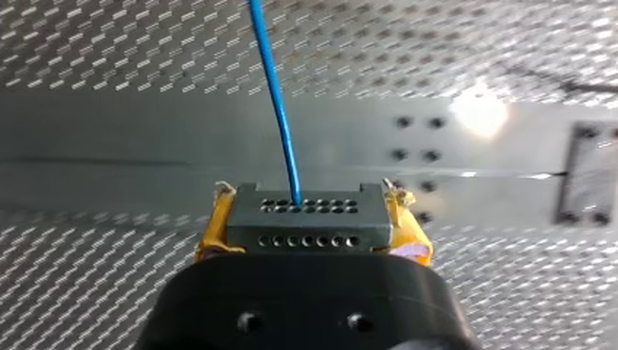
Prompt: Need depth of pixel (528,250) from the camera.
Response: around 452 mm

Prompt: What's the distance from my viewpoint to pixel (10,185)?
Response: around 445 mm

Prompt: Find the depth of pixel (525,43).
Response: around 401 mm

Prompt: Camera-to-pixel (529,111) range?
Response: around 417 mm

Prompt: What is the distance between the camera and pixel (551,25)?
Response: around 396 mm

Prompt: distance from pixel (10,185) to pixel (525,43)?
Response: around 517 mm

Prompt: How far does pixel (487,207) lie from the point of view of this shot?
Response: around 442 mm

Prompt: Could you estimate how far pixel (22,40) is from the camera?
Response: around 410 mm

